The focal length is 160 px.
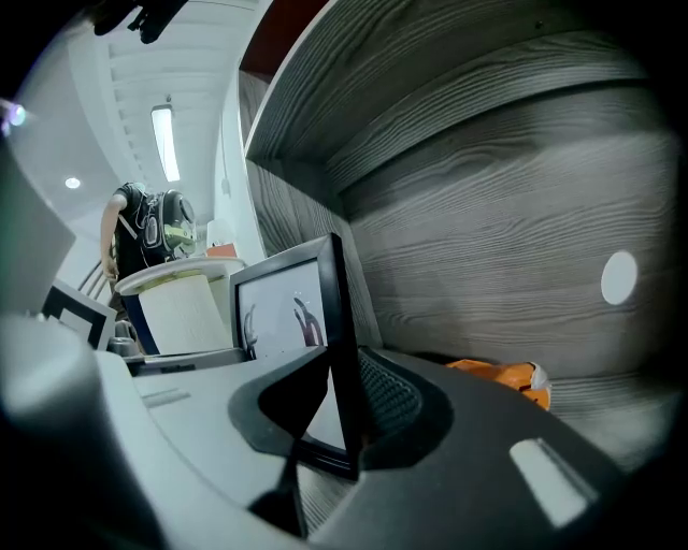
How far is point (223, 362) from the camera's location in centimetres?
11.9

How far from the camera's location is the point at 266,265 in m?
0.139

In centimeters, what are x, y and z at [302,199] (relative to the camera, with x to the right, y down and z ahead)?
(-5.4, -9.2, 19.3)

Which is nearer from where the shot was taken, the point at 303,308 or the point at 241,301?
the point at 303,308

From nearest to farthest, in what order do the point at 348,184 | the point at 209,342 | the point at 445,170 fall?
the point at 445,170 < the point at 348,184 < the point at 209,342

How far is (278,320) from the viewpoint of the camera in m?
0.134

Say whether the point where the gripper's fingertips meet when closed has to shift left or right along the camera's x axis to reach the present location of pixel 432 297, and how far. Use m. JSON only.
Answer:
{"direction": "right", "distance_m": 0.111}

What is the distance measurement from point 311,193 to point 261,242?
0.095 metres

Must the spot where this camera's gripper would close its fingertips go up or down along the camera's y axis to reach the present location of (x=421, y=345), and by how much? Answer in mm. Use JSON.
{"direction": "down", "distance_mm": 50}

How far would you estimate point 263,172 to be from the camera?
0.531ft

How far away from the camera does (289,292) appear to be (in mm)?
129

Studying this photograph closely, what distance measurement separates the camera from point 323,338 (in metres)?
0.116

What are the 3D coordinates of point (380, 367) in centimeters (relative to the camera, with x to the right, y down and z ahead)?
(1.9, 5.2, 7.9)

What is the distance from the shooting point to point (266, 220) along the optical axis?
0.162 meters

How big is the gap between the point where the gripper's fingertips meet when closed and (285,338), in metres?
0.051

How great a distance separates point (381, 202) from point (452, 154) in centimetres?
9.6

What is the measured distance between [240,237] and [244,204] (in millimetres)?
315

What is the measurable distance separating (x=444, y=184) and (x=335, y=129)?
0.132 meters

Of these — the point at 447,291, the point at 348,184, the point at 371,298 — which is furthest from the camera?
the point at 371,298

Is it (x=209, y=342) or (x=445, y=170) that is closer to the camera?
(x=445, y=170)

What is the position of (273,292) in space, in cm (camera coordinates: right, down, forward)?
(-6.3, 1.8, 13.6)

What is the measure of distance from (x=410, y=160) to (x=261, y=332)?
0.232 meters

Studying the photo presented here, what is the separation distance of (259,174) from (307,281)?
0.144 metres

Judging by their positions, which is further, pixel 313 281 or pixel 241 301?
pixel 241 301

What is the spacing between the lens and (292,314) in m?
0.128

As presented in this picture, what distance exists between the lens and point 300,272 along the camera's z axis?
125mm

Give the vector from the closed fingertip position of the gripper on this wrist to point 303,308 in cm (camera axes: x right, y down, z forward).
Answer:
(-2.5, -2.4, 1.8)
